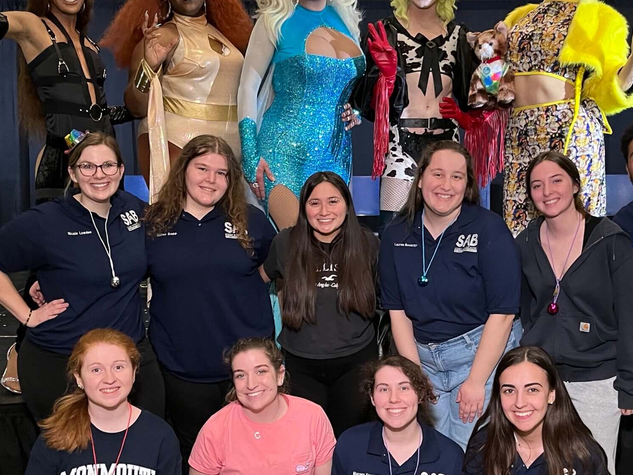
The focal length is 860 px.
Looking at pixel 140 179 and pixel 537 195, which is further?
pixel 140 179

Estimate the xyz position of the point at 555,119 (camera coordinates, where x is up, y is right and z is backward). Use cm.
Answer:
(38, 78, -283)

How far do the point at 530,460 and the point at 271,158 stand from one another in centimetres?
137

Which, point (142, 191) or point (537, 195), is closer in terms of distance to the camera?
point (537, 195)

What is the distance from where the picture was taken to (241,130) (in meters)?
2.94

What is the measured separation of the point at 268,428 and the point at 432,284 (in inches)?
23.7

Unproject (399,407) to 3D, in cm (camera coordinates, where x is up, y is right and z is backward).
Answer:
(-41, 20, -205)

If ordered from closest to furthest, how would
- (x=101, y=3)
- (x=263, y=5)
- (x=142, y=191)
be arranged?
(x=263, y=5) < (x=142, y=191) < (x=101, y=3)

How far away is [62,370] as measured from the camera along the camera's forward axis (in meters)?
2.39

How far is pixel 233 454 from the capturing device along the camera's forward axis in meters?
2.15

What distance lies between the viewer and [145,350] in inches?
97.6

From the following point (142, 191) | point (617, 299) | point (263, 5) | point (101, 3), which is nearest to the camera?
point (617, 299)

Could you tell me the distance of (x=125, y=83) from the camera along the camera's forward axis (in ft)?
20.7

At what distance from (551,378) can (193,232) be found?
106 centimetres

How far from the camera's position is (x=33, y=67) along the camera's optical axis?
9.87ft

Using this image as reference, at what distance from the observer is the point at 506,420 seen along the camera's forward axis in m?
2.06

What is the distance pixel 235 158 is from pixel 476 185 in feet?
2.37

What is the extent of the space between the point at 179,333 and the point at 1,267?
1.71 ft

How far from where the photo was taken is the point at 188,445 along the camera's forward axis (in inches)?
100

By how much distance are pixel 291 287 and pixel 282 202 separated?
1.93 feet

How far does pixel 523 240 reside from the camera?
239 cm

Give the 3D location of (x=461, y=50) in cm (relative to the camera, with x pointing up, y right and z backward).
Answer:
(62, 49, -292)
